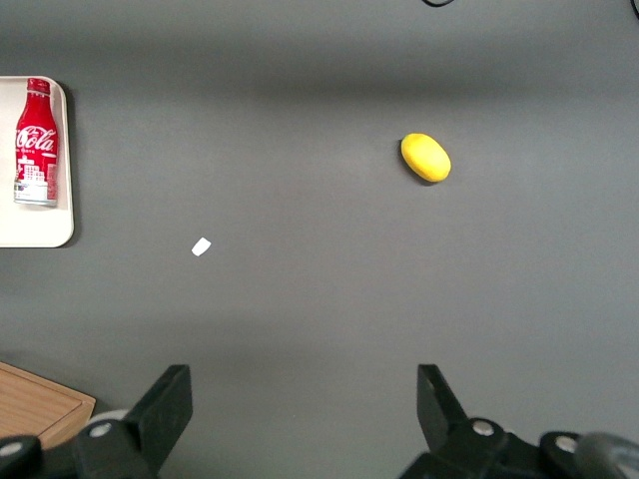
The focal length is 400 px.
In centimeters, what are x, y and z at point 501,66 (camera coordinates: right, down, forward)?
(25.0, -24.2, 56.6)

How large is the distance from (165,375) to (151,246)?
497 mm

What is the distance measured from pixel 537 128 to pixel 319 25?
1.125ft

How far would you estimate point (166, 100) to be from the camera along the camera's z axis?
0.56 meters

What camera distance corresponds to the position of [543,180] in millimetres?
581

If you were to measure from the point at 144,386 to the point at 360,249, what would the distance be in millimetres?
412

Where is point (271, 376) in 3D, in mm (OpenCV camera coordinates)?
(-85, 217, 615)

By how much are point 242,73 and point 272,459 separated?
59.3 centimetres

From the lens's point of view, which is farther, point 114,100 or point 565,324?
point 565,324

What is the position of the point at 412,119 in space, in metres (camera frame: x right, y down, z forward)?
(0.126, -0.169, 0.571)

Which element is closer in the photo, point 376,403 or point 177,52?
point 177,52

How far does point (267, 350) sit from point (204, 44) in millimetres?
455

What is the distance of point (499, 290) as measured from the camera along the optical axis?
602 mm

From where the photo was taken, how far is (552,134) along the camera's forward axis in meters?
0.57

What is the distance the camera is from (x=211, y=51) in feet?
1.83

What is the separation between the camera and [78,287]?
594 millimetres

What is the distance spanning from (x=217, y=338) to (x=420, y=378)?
516 mm

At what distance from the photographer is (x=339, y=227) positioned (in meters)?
0.58

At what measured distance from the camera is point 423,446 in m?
0.67

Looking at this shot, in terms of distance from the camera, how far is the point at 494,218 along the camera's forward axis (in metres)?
0.59
